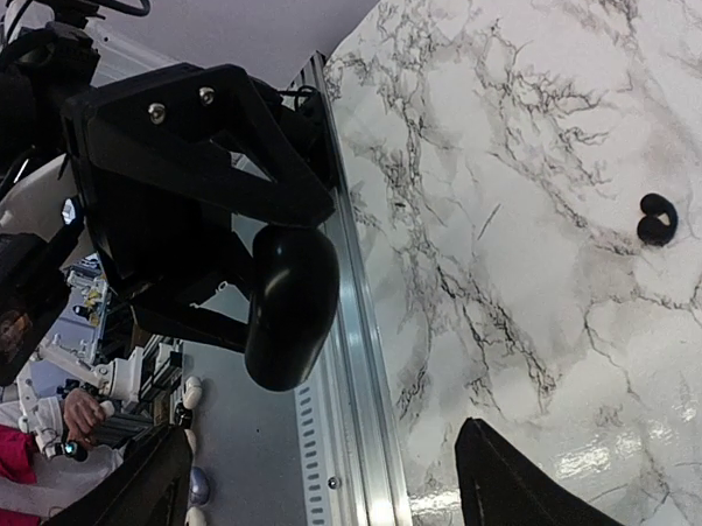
> how to center the jaws on the small black earbud at (653,231)? left or right, up or down, how much
(in metres) Round it.
Shift it 0.17 meters to the right and 0.02 meters up.
